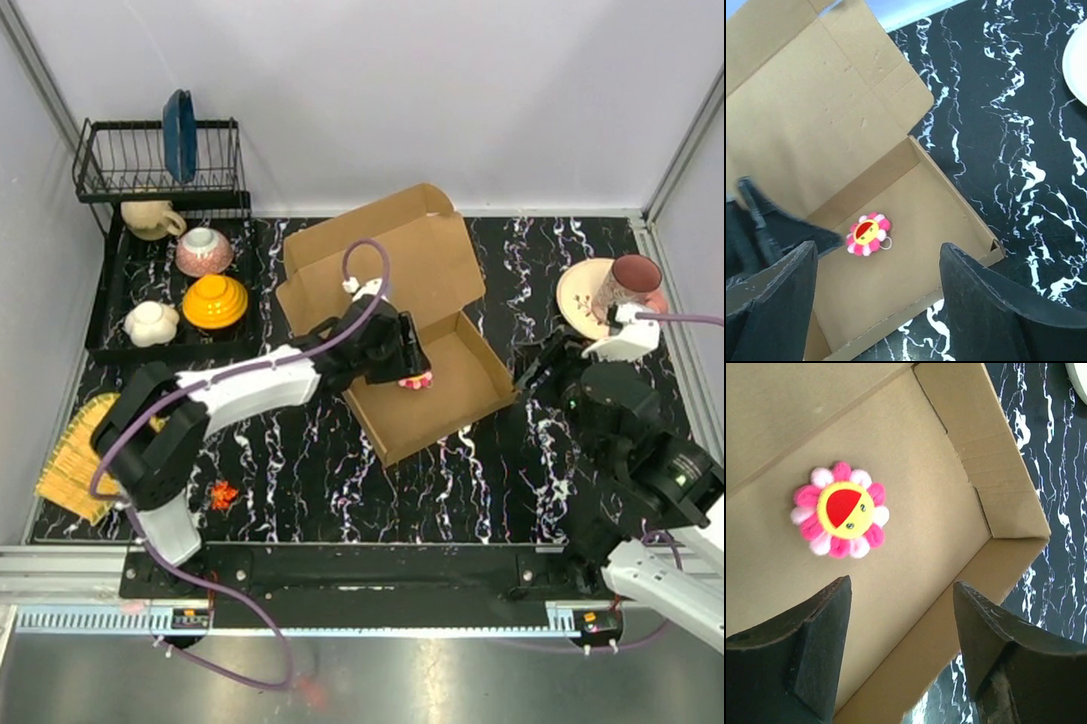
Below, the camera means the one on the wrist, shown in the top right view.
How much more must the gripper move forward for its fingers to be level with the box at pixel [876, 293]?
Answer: 4.5 inches.
